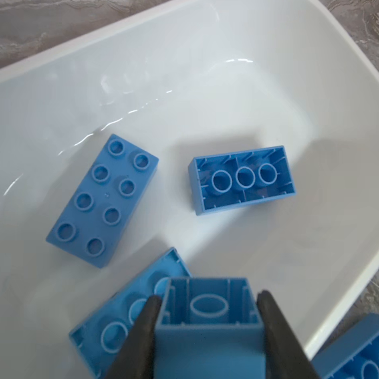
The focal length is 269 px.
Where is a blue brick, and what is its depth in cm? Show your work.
Pixel: (208, 326)
Opposite edges: (155, 332), (264, 332)
Size in the image = 264 − 155 = 109 px
True size ≈ 3.1 cm
Distance from the camera = focal length × true size / size in the image = 269 × 3.1 / 109 = 7.7 cm
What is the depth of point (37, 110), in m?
0.133
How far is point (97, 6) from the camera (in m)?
0.209
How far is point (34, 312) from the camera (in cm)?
13.8
